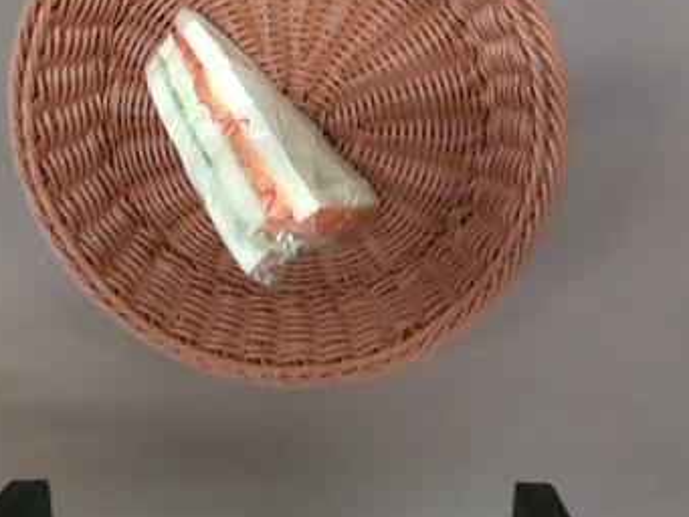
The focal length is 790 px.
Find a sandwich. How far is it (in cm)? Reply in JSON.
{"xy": [253, 146], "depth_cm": 36.5}
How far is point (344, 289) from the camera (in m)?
0.483
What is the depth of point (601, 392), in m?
0.515
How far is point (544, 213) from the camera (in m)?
0.415
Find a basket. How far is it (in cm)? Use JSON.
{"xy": [473, 13], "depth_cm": 41.3}
